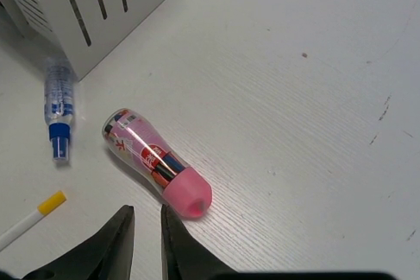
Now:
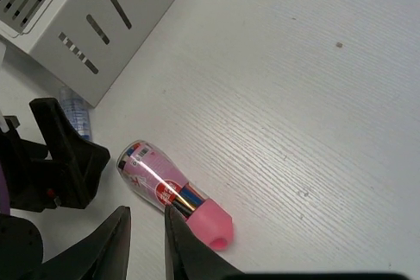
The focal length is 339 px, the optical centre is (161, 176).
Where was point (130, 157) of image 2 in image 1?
[117, 122]
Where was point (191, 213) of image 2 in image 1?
[173, 177]
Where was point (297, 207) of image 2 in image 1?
[267, 185]
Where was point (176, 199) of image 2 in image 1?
[159, 163]
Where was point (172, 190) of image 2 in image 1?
[156, 155]
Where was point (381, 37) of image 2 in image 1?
[337, 54]
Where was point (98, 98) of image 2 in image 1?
[85, 72]
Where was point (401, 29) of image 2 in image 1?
[352, 50]
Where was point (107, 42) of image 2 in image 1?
[104, 17]
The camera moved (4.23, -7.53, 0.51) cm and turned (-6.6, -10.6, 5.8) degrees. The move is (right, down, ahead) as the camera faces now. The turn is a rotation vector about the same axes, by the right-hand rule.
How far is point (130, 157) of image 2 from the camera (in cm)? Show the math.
In image 1: (117, 122)
Lens distortion: small
Corrected for the turn = (117, 122) rotated by (6.6, 10.6, -5.8) degrees = (172, 83)
Shift in y = 83 − 157 = -74 px
Pixels from centre = 83 − 176 = -93 px
Depth = (focal length × move down − pixels from centre × move ahead) / shift = (339 × (-7.53) − (-93) × 0.51) / (-74) = (-2552.67 − (-47.43)) / (-74) = -2505.24 / (-74) = 33.9 cm
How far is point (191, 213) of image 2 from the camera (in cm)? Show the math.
In image 1: (173, 177)
Lens distortion: small
Corrected for the turn = (173, 177) rotated by (6.6, 10.6, -5.8) degrees = (235, 133)
Shift in y = 133 − 213 = -80 px
Pixels from centre = 133 − 176 = -43 px
Depth = (focal length × move down − pixels from centre × move ahead) / shift = (339 × (-7.53) − (-43) × 0.51) / (-80) = (-2552.67 − (-21.93)) / (-80) = -2530.74 / (-80) = 31.6 cm
